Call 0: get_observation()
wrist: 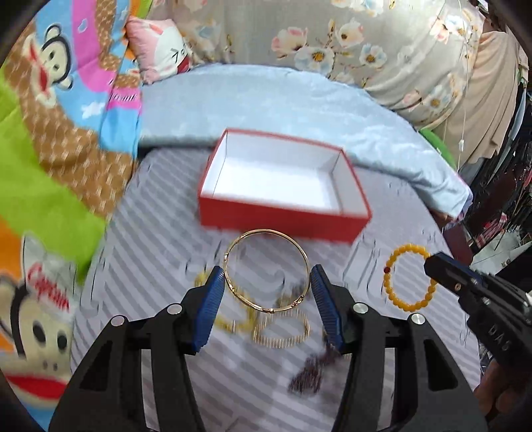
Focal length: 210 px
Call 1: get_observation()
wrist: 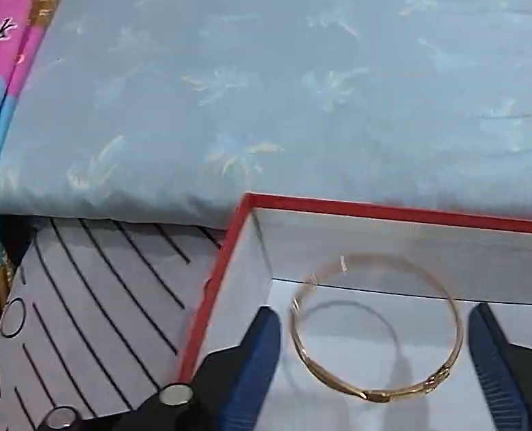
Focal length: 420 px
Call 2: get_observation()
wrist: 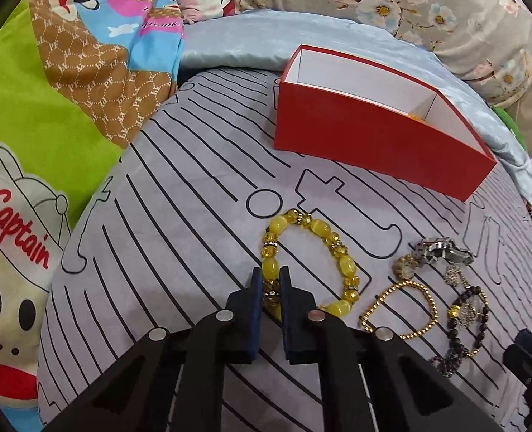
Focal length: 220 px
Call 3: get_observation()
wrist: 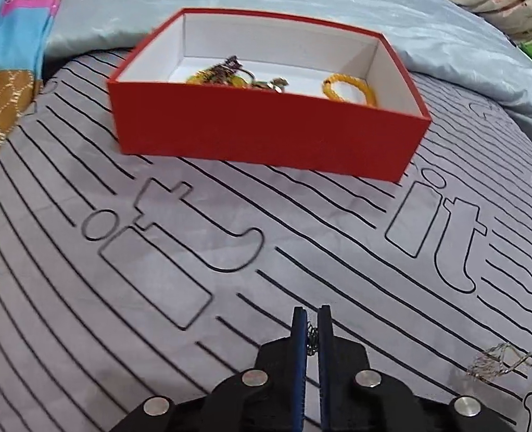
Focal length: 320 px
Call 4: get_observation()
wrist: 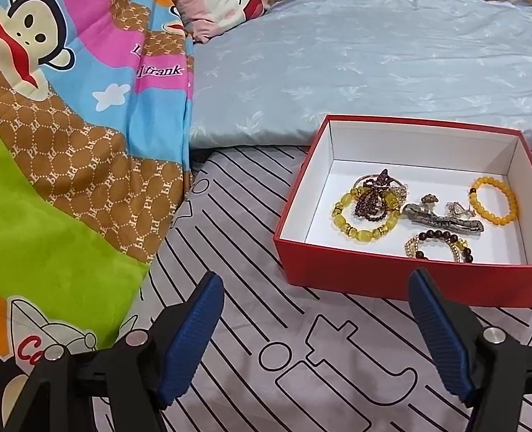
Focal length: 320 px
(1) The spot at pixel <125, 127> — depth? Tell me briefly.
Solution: The spot at pixel <125, 127> sits 0.408 metres from the camera.
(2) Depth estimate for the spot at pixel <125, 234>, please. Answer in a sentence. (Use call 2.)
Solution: The distance from the camera to the spot at pixel <125, 234> is 0.134 metres.
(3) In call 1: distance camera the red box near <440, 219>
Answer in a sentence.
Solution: From the lens, the red box near <440, 219> is about 0.153 metres away.
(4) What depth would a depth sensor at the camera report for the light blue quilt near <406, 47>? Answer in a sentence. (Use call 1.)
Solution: From the lens, the light blue quilt near <406, 47> is about 0.273 metres away.
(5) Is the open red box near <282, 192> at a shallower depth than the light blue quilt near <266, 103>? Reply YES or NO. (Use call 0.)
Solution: YES.
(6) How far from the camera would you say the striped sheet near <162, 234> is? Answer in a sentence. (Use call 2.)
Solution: The range from the camera to the striped sheet near <162, 234> is 0.138 metres.
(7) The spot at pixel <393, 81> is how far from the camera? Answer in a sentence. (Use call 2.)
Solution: In camera coordinates, the spot at pixel <393, 81> has a depth of 0.244 metres.
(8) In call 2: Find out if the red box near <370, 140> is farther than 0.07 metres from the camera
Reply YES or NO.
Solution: YES.
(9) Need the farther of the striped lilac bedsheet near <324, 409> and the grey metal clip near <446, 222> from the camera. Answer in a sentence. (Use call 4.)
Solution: Comparing the grey metal clip near <446, 222> and the striped lilac bedsheet near <324, 409>, the more distant object is the grey metal clip.
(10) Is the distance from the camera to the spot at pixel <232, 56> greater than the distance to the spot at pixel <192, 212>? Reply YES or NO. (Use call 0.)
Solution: YES.
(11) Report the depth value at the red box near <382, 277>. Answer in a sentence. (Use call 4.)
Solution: The red box near <382, 277> is at a depth of 0.217 metres.
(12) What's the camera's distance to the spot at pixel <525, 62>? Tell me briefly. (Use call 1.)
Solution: The depth of the spot at pixel <525, 62> is 0.254 metres.
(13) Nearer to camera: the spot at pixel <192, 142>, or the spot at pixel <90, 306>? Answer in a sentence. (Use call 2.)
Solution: Of the two, the spot at pixel <192, 142> and the spot at pixel <90, 306>, the one nearest the camera is the spot at pixel <90, 306>.
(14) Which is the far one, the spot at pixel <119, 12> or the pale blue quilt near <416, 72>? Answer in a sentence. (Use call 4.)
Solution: Comparing the spot at pixel <119, 12> with the pale blue quilt near <416, 72>, the object at greater depth is the spot at pixel <119, 12>.
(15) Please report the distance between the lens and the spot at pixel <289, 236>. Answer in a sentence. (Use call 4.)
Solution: The distance from the camera to the spot at pixel <289, 236> comes out to 0.262 metres.
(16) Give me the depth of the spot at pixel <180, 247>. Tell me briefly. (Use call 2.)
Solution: The depth of the spot at pixel <180, 247> is 0.134 metres.
